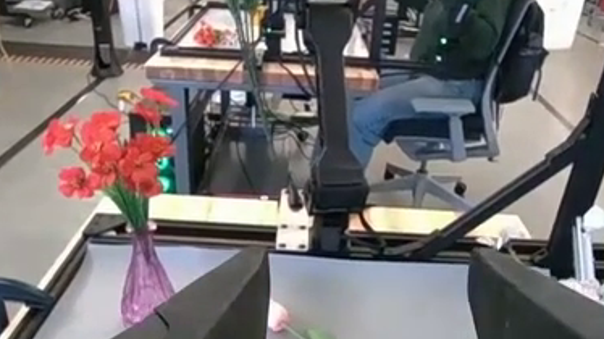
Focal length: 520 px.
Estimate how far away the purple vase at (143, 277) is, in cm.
59.6
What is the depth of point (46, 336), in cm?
63.1
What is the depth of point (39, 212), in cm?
240.6
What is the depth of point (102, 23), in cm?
422.0
